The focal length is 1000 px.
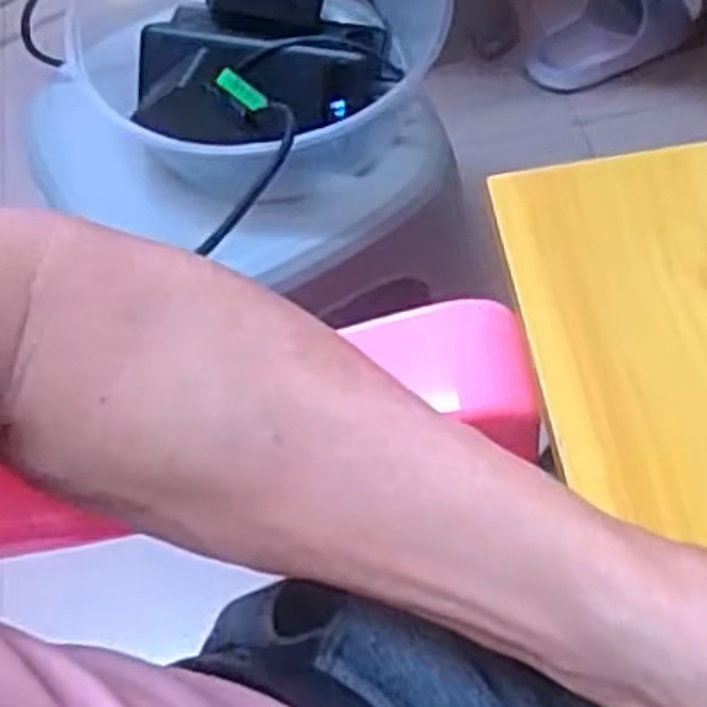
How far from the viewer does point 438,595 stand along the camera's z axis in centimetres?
30.4

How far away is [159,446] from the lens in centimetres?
31.7

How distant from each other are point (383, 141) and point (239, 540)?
1.286 feet

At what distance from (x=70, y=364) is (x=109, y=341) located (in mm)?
13

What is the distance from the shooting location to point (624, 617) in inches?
10.88

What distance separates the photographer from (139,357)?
318 millimetres

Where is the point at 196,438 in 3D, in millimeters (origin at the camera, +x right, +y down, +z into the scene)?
(-47, 24, 315)

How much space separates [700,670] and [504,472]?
0.071 meters

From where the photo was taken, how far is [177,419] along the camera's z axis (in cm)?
31.4

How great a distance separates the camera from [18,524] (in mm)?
380

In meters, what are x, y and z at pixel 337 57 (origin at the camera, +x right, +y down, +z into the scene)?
(-0.011, -0.194, 0.635)

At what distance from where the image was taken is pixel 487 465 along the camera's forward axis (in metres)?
0.298

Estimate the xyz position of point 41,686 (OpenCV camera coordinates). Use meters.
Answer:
(-0.082, 0.086, 0.294)

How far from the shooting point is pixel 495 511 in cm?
29.2

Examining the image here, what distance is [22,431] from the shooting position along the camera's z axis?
33.2 cm
